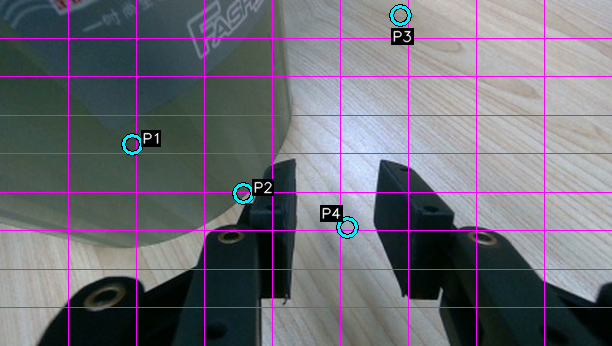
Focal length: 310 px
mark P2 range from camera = 16cm
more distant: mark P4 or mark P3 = mark P3
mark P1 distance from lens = 9cm
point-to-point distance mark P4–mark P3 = 16cm
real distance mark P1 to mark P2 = 7cm
